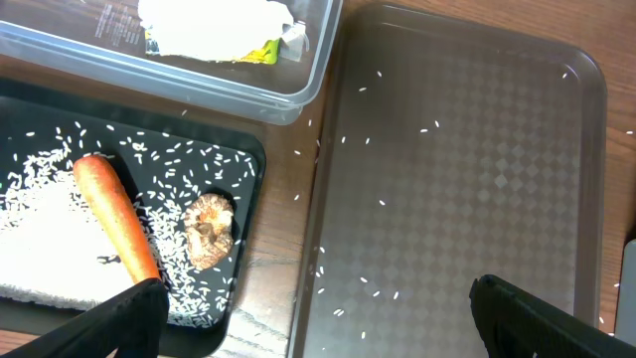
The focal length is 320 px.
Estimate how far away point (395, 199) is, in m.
0.320
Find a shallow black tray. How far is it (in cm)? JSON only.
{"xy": [460, 200], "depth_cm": 32.8}
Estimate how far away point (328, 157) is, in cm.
31.7
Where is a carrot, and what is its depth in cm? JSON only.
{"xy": [97, 182], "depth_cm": 26.5}
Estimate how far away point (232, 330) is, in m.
0.292
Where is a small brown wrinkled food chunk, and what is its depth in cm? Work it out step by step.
Position in the image: (209, 213)
Opposite edges: (208, 194), (208, 267)
Apparent size = 267 − 194 = 73 px
Real size ≈ 6.2 cm
Depth = focal length × real size / apparent size = 320 × 6.2 / 73 = 27.2 cm
